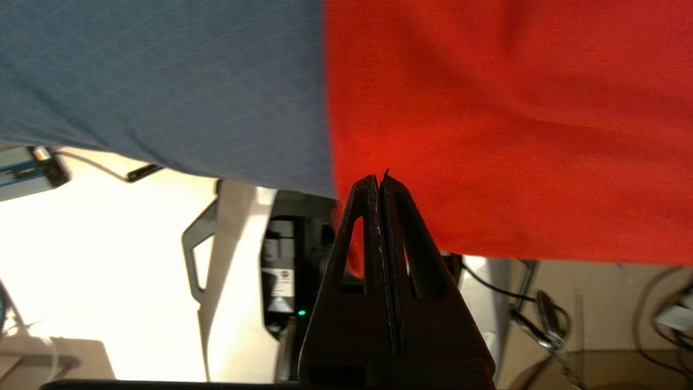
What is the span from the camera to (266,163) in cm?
16.6

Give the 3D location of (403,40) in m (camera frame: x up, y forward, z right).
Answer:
(0.054, 0.120, 0.020)

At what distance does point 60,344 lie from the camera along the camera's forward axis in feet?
3.406

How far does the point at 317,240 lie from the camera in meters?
0.617

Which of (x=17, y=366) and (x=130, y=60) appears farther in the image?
(x=17, y=366)

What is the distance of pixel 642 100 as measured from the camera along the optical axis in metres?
0.132

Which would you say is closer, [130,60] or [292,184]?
[130,60]

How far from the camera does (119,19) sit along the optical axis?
12.2 centimetres

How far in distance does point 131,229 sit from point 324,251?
0.500m

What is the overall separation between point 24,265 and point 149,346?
15.03 inches

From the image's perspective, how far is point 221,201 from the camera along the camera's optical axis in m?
0.533

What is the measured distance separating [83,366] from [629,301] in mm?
1541

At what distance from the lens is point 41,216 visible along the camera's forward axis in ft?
2.656

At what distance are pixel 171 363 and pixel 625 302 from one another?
125.2cm

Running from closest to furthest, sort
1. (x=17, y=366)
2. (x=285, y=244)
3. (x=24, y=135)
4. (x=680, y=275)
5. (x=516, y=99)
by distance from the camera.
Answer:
(x=516, y=99)
(x=24, y=135)
(x=285, y=244)
(x=680, y=275)
(x=17, y=366)

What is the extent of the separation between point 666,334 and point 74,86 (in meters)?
1.253

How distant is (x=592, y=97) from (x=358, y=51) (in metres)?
0.090

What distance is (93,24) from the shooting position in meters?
0.124

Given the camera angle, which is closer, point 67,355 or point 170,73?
point 170,73

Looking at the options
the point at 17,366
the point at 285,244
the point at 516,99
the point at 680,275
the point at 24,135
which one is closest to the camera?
the point at 516,99

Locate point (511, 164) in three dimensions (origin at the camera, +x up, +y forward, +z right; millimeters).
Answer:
(15, 150, 71)

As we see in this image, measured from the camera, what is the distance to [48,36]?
0.128m

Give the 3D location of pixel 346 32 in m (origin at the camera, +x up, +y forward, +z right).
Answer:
(0.056, 0.120, 0.001)
